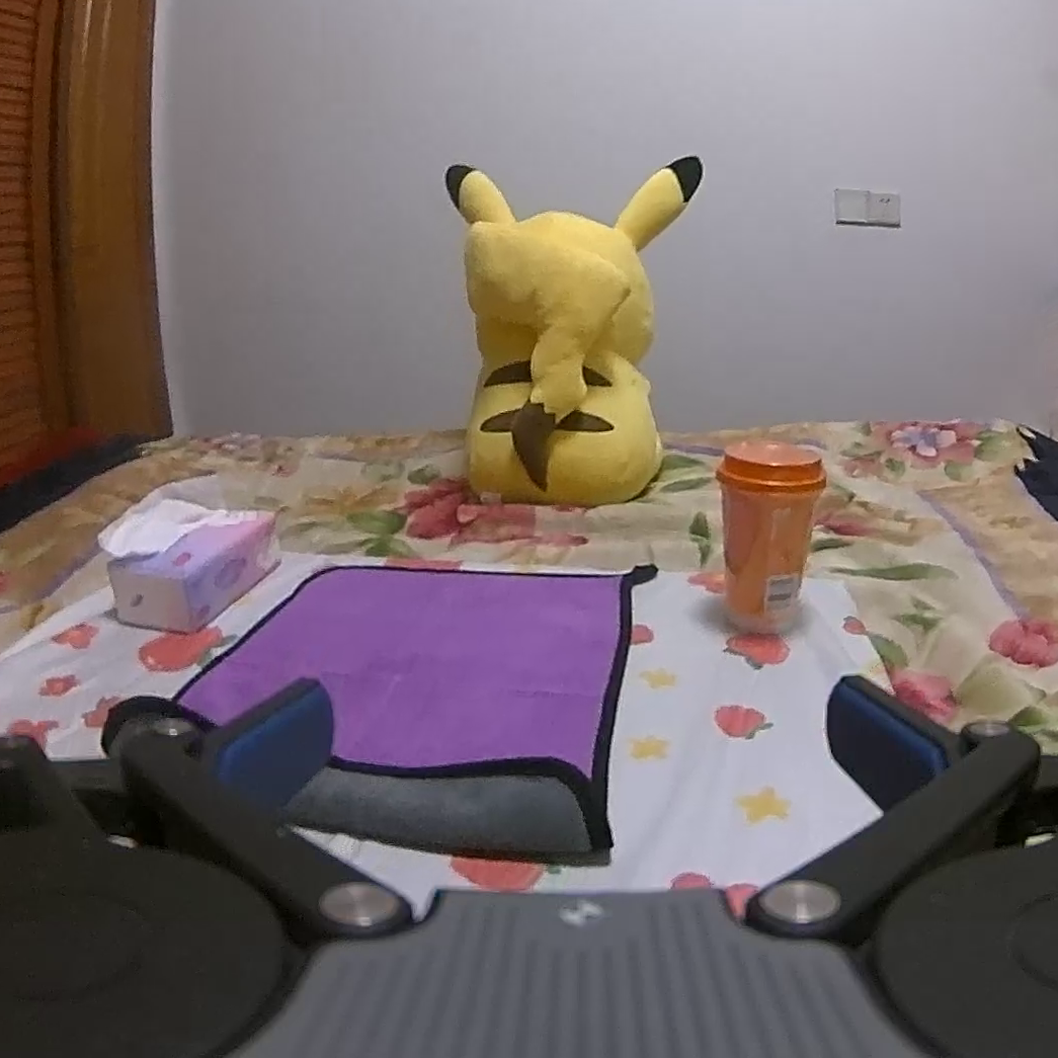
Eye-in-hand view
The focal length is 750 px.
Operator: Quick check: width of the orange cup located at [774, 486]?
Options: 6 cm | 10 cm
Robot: 6 cm
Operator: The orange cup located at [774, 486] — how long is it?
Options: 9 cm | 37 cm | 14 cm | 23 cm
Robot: 14 cm
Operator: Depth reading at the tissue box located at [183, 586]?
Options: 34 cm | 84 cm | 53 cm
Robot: 53 cm
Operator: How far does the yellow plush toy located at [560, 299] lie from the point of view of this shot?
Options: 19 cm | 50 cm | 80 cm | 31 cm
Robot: 80 cm
